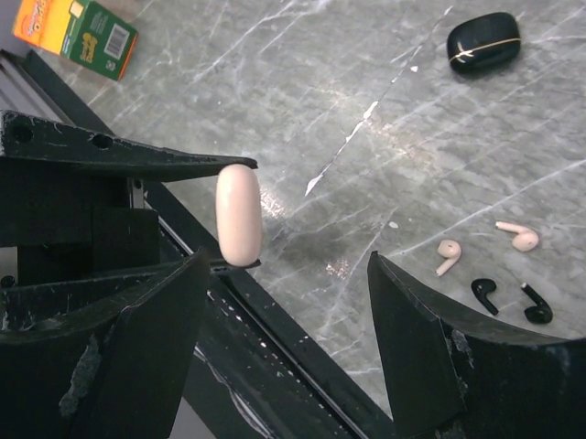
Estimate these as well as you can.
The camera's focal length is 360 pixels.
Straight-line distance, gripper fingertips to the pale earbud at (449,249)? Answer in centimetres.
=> My estimate: 19.4 centimetres.
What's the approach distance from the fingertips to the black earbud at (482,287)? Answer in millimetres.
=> The black earbud at (482,287): 59 millimetres.
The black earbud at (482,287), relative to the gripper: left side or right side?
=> Right, no doubt.
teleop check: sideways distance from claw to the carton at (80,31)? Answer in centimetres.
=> From here, 24.5 centimetres left.
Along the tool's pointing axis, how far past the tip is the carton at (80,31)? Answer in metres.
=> Roughly 0.334 metres.
